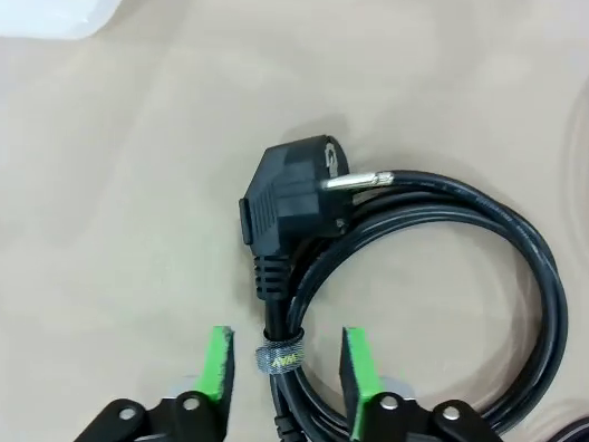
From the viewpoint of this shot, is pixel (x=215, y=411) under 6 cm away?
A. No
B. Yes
A

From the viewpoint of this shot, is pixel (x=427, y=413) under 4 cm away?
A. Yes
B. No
B

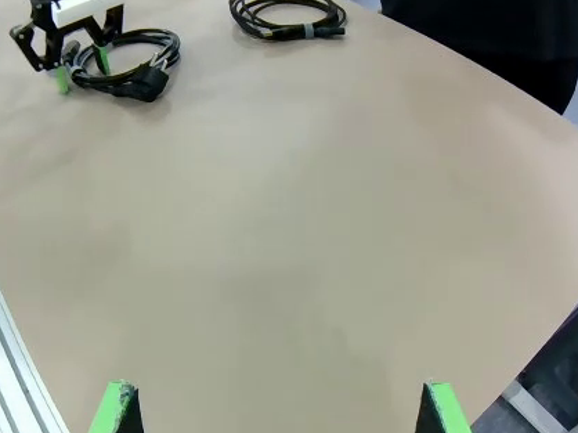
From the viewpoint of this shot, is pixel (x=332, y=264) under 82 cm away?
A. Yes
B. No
A

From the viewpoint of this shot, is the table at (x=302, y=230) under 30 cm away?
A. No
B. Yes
A

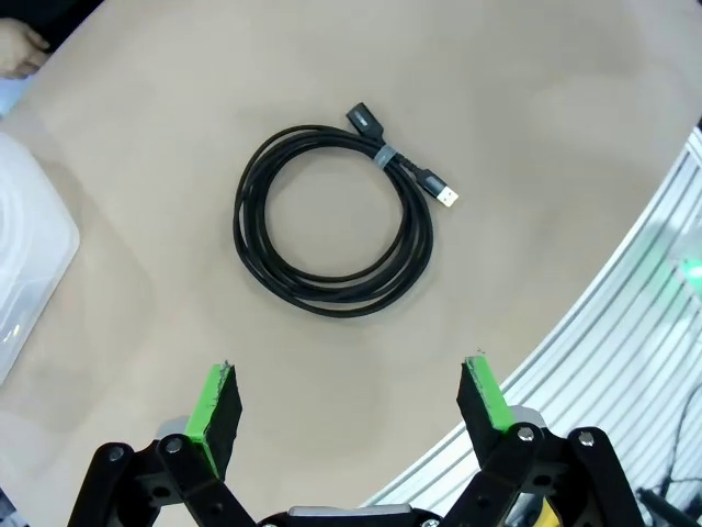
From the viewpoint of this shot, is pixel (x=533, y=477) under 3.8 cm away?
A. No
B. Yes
A

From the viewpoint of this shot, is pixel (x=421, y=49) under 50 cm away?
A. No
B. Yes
B

